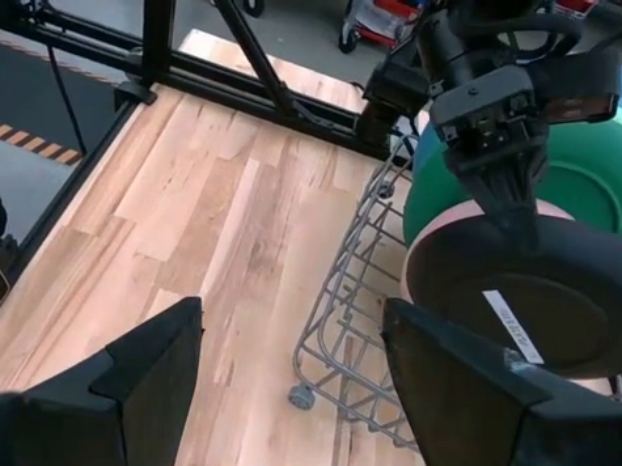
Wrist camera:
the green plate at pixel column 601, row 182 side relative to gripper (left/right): right
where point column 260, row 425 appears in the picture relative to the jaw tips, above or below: below
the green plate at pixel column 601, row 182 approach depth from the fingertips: 30 cm
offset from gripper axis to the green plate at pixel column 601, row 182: right: 32 cm, then down: 4 cm
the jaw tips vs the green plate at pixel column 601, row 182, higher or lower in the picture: lower
